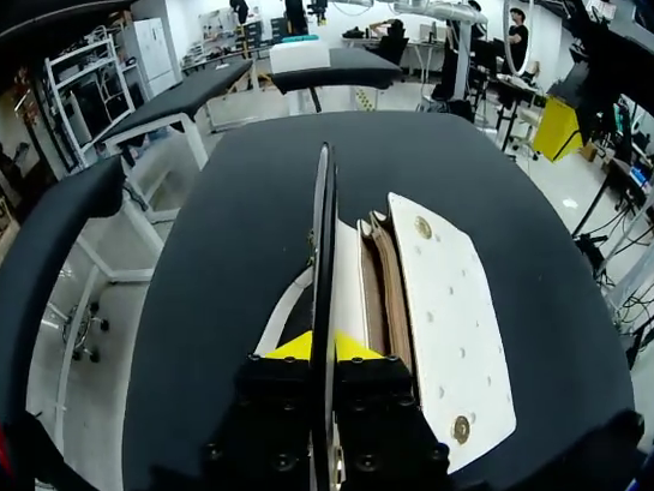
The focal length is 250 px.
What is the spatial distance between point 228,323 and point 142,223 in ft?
3.179

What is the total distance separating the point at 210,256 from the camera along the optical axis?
0.325m

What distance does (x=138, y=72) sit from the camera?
8.591 ft

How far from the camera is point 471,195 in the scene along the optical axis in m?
0.375

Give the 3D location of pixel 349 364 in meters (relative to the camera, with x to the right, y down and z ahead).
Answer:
(0.008, 0.043, 0.086)

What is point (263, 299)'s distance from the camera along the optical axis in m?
0.279

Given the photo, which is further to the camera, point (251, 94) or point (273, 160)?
point (251, 94)

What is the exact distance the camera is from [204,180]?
1.488 ft

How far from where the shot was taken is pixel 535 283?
0.846 feet

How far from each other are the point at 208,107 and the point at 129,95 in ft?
5.492

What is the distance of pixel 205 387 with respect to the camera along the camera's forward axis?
0.212 metres

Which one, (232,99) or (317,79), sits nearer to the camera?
(317,79)

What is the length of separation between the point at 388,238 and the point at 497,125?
2.248 metres

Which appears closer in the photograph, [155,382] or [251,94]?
[155,382]

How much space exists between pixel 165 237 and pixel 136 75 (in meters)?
3.665

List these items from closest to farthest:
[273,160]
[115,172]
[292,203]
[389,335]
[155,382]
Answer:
1. [389,335]
2. [155,382]
3. [292,203]
4. [273,160]
5. [115,172]

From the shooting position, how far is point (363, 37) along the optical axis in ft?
11.466

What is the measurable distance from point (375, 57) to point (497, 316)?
1.847 metres

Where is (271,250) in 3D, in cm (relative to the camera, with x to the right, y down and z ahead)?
(-7.2, 0.6, 32.5)

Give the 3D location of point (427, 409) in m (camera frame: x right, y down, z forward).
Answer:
(0.051, 0.082, 0.100)

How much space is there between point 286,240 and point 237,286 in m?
0.089

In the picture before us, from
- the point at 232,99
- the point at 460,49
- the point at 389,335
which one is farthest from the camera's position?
the point at 232,99

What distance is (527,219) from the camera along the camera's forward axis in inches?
13.16
